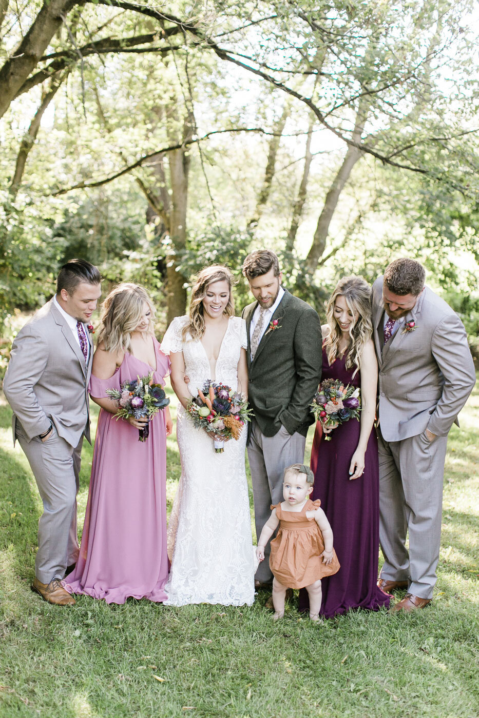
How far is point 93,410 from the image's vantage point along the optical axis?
10.4 m

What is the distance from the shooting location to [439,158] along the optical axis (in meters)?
7.03

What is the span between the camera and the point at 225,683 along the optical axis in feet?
11.4

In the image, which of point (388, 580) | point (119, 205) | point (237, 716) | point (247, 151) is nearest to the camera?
point (237, 716)

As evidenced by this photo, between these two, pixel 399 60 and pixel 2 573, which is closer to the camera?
pixel 2 573

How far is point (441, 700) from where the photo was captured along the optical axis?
11.2 feet

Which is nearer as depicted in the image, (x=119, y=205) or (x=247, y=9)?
(x=247, y=9)

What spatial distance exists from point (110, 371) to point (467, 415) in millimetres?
8561

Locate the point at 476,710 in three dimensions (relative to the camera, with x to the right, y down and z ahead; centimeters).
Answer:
(134, 199, 336)

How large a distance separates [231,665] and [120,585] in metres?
1.18

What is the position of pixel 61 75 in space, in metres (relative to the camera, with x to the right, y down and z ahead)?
(-2.73, -4.35, 9.12)

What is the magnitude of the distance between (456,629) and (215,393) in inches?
92.5

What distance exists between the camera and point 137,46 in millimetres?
9508

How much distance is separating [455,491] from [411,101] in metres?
4.49

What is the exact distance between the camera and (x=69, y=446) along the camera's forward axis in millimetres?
4391

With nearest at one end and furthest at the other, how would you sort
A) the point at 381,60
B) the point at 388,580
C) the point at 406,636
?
the point at 406,636 → the point at 388,580 → the point at 381,60

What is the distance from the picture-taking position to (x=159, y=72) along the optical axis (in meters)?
10.5

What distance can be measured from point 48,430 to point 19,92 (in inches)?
147

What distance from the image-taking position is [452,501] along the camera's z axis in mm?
6801

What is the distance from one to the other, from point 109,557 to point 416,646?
224 centimetres

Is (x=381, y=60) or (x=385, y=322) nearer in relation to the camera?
(x=385, y=322)

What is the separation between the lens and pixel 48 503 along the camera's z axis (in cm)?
436

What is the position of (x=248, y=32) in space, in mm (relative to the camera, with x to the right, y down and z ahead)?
(95, -3559, 6473)
